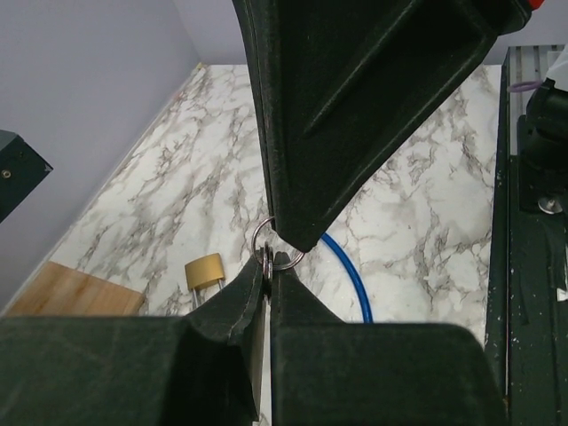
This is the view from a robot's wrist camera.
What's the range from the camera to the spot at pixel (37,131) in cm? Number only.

59.7

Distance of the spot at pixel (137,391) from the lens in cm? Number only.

2.9

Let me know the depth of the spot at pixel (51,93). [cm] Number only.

60.8

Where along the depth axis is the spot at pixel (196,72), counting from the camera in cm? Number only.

92.4

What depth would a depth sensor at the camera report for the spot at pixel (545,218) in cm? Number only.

46.8

